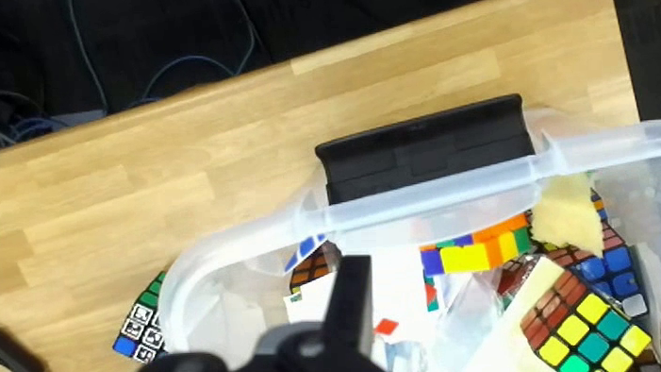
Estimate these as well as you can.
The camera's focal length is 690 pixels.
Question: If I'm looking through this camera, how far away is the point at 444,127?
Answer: around 35.3 cm

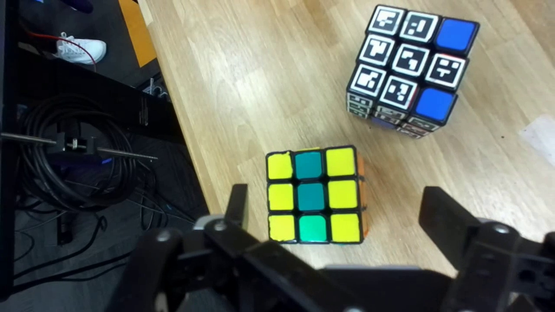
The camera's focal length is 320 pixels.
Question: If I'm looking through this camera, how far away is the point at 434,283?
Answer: around 9.0 cm

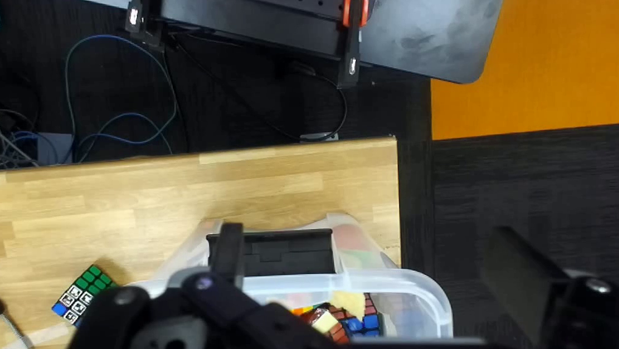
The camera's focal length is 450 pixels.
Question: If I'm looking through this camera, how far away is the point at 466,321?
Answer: around 147.2 cm

